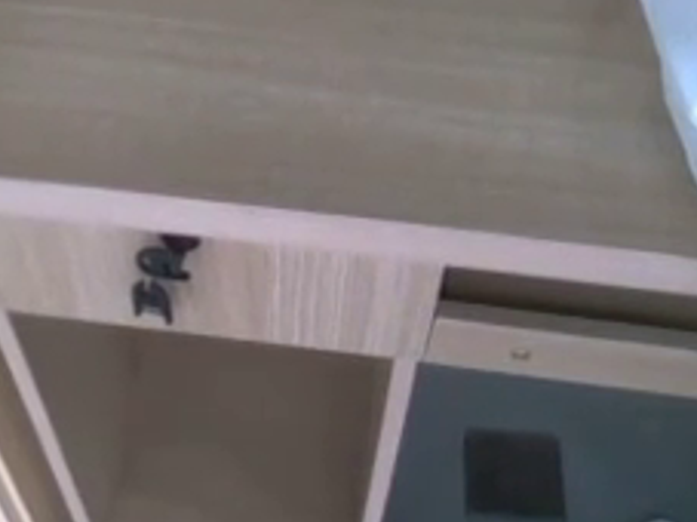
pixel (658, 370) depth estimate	61.1 centimetres.
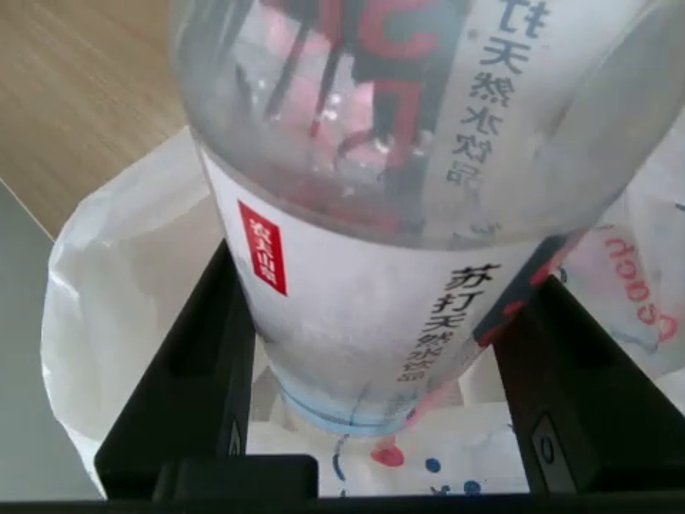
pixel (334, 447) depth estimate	16.9 centimetres.
